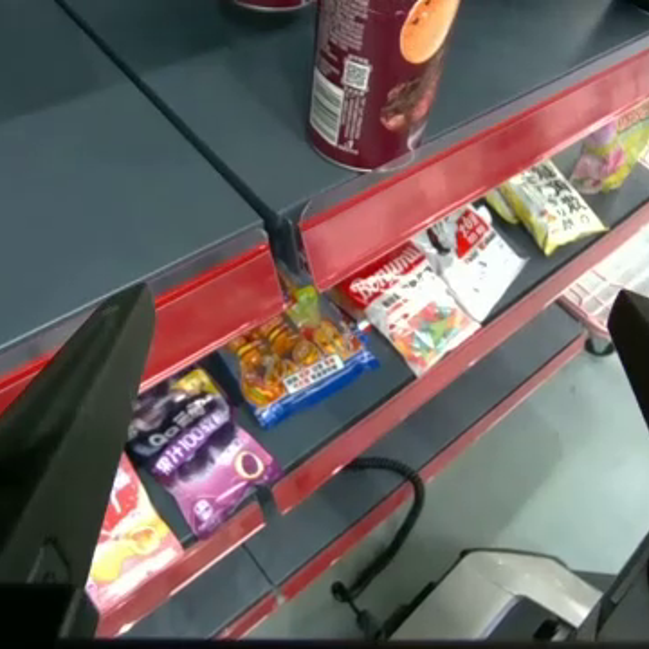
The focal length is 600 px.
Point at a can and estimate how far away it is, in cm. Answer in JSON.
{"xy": [381, 47], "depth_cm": 27.2}
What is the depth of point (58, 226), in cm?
28.3
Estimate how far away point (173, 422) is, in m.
0.659
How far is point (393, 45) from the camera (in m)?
0.271
